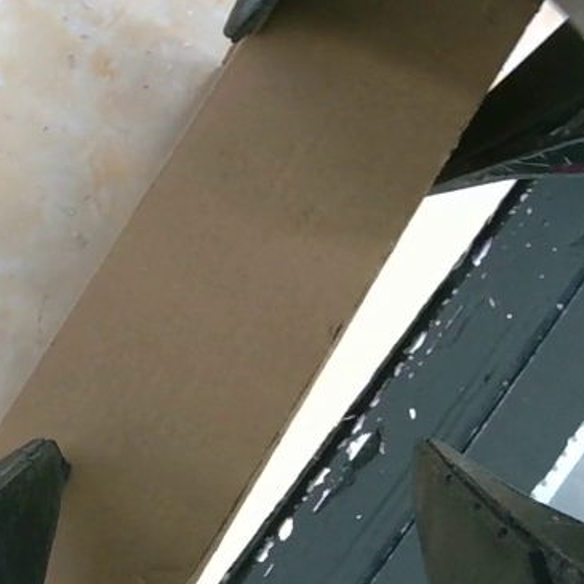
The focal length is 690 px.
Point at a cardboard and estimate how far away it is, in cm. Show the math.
Location: (180, 365)
Endpoints: (101, 267), (304, 389)
Size in pixels = √((304 - 101)² + (389 - 267)²) = 237 px
True size ≈ 5.6 cm
Distance from the camera = focal length · true size / size in pixels = 690 · 5.6 / 237 = 16.3 cm
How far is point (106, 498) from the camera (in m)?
0.149
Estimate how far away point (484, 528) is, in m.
0.107
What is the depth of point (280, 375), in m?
0.149
